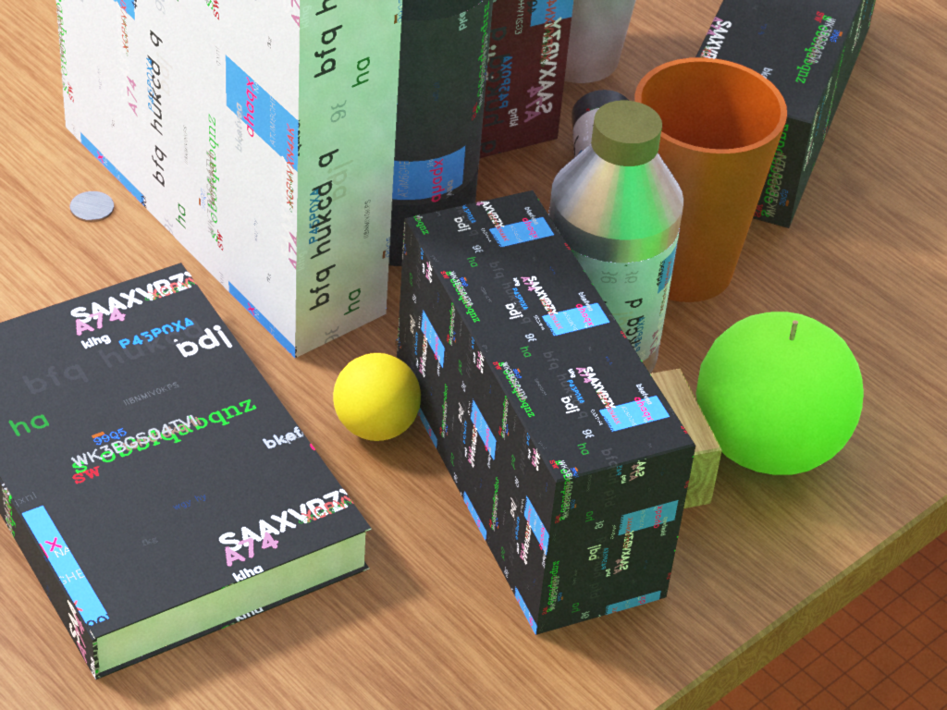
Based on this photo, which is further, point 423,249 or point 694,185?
point 694,185

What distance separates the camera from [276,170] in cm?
101.7

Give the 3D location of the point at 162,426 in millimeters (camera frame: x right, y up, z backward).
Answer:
(-137, -32, -1008)

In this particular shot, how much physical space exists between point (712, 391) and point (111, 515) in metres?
0.270

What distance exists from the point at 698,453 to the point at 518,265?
0.115 meters

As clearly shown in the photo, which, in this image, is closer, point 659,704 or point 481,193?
point 659,704

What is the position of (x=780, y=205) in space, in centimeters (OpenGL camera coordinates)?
(15.6, 7.6, -116.3)

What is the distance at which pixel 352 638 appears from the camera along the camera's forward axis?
96.6cm

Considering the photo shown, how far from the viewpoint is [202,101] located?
1.048 meters

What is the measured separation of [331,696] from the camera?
37.15 inches

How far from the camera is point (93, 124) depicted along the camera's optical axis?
1.160 m

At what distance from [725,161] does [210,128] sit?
0.238 m

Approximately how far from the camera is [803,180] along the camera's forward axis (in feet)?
3.837

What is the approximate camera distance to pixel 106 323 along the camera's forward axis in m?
1.052

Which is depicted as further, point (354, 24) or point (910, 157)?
point (910, 157)

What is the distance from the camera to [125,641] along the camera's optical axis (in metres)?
0.938

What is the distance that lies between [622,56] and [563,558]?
1.351 ft

